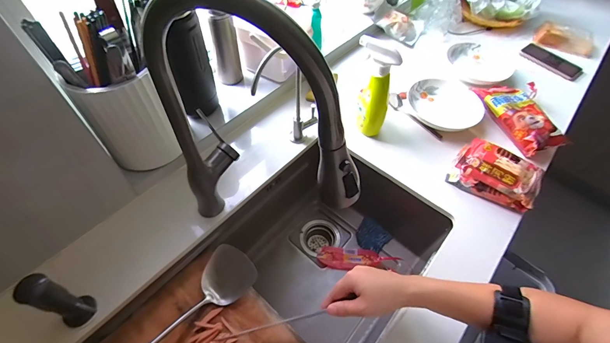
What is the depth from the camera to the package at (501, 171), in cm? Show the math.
Opposite edges: (456, 157), (538, 193)
Physical size across the line of sight ≈ 18.9 cm
Size in pixels = sqrt((538 - 456)^2 + (193 - 157)^2) = 90 px
Focal length ≈ 310 px
Depth = focal length * physical size / size in pixels = 310 * 18.9 / 90 = 65.1 cm
